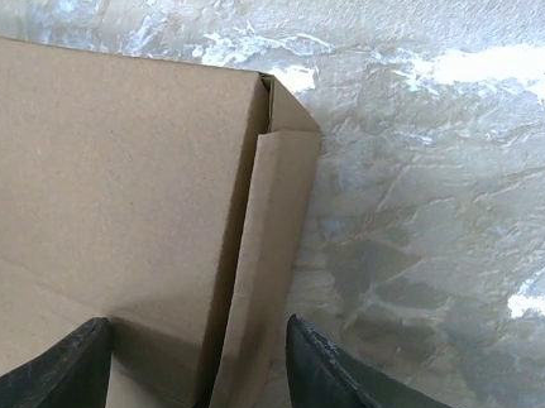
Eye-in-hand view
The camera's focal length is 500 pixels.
Q: Looking at the image, how far left or right of the fingertips is the box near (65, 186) in inches? Return JSON. Use signs: + is left.
A: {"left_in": 1.5}
Q: What distance separates the box from the camera in inches? Return JSON.
A: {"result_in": 5.7}
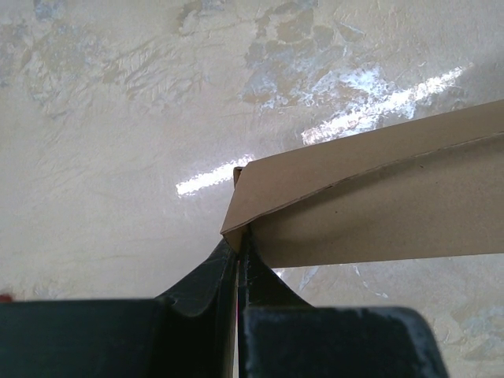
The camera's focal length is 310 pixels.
Q: Looking at the image, how far left or right of the fingertips is the cardboard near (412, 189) in inches? Return JSON. Count left as positive.
A: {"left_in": -2.7}
Q: What distance separates the cardboard from the camera in inches? Return JSON.
A: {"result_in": 4.7}
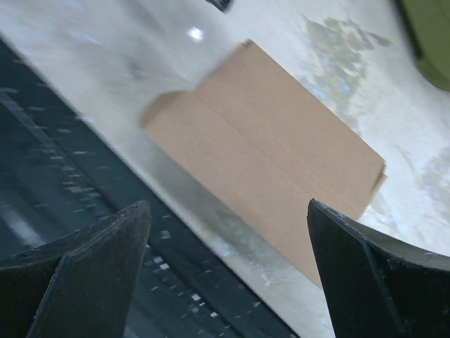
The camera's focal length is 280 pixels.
Q: Looking at the image, how far left or right of the fingertips is the cardboard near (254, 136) in inches? Return JSON. Positive means left.
A: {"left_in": -0.8}
Q: What distance separates the cardboard from the camera in inches? Return JSON.
A: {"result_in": 8.7}
